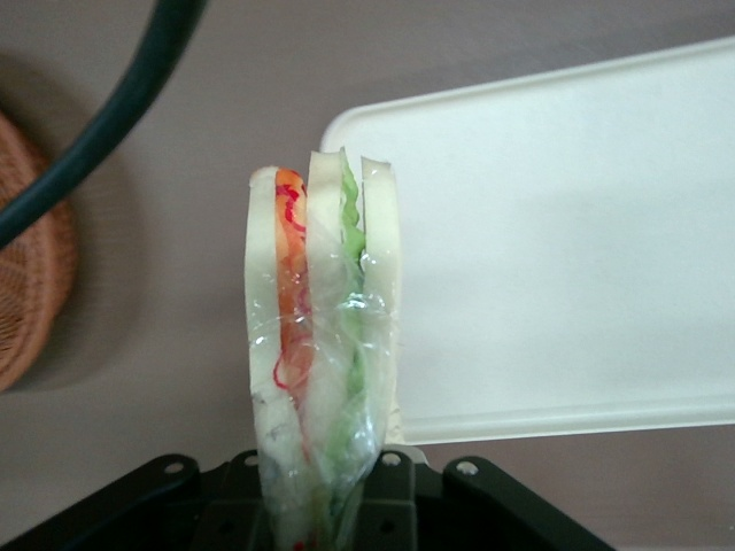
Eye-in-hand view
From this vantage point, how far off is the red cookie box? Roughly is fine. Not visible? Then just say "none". none
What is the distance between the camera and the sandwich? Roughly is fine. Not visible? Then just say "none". It's 11 centimetres away.
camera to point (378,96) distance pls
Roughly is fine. Its depth is about 32 centimetres.
